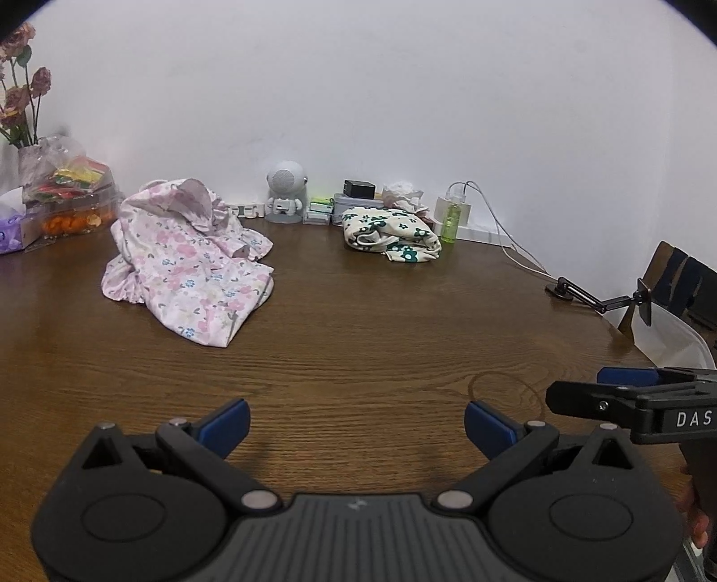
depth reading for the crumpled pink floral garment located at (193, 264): 332 millimetres
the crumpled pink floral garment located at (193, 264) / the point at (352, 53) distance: 580 millimetres
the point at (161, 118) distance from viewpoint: 557 millimetres
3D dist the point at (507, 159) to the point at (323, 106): 448 millimetres
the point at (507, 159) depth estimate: 679 millimetres
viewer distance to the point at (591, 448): 67 millimetres
